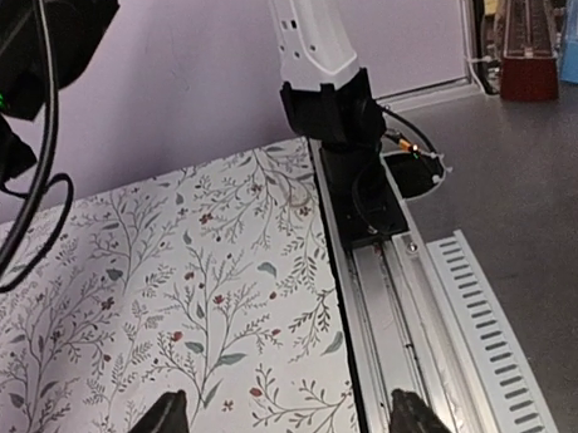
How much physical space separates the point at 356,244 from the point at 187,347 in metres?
0.191

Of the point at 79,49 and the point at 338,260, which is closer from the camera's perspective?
the point at 79,49

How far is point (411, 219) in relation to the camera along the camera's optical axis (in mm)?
434

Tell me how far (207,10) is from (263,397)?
49.7cm

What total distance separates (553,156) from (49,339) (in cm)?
63.0

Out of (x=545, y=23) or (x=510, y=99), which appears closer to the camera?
(x=545, y=23)

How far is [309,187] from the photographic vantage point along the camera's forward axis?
52.5cm

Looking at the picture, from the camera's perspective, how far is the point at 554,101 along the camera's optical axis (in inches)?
20.91

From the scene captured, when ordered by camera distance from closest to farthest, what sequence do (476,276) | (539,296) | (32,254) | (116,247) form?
(539,296)
(476,276)
(116,247)
(32,254)

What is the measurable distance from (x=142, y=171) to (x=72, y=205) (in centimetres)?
13.7

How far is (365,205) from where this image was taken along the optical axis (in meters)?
0.451

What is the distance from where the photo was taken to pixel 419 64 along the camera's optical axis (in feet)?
2.043

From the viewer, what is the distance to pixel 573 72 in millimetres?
538

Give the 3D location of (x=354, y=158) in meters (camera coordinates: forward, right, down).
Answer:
(0.439, 0.069, -0.060)

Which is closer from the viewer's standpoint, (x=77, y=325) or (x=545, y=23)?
(x=77, y=325)

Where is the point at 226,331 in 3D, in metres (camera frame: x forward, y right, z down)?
(0.385, -0.057, 0.107)

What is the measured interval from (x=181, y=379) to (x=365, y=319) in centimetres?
16.9

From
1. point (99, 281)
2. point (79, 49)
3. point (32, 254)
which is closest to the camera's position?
point (79, 49)

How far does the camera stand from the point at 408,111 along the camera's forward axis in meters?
0.607

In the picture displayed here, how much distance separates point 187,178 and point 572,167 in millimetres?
519

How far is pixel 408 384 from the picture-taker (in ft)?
0.976

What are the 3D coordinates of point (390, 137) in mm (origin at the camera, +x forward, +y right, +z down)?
(520, 127, -98)

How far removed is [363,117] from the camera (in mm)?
389
